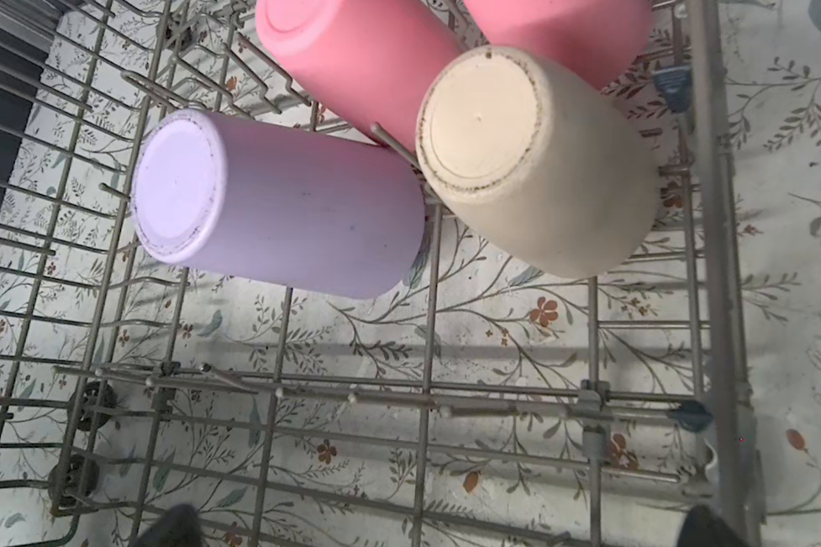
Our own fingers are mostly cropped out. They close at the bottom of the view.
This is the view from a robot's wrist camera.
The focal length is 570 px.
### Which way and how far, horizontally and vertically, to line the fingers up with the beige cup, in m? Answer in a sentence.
It needs 0.031 metres right and 0.023 metres up.

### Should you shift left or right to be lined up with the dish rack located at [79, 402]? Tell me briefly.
Left, judging by the image.

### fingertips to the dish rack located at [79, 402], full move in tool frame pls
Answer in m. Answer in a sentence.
Go 0.244 metres left, 0.197 metres down and 0.233 metres forward.

